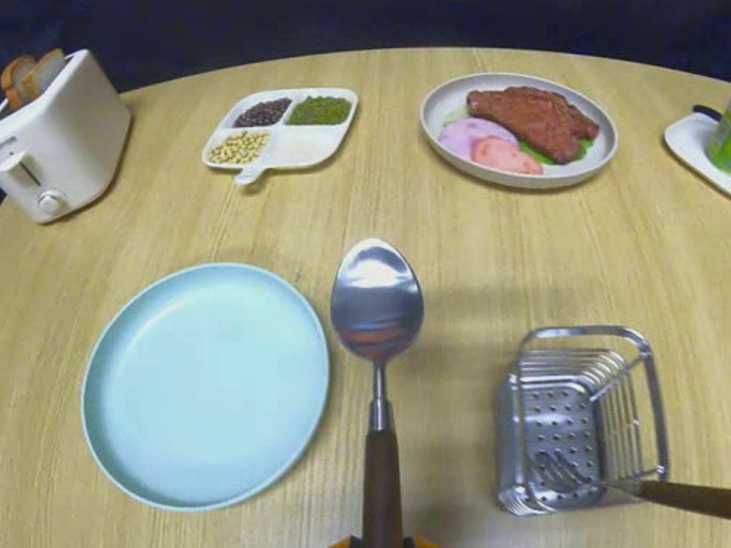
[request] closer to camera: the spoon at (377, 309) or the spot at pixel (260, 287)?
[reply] the spoon at (377, 309)
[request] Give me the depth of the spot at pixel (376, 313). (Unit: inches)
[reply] 7.6 inches
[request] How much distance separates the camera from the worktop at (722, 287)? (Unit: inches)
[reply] 13.5 inches
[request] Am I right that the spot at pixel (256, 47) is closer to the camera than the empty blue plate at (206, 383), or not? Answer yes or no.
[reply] no
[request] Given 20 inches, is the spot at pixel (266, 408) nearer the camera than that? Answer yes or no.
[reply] yes
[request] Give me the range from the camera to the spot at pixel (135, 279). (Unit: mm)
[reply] 437 millimeters
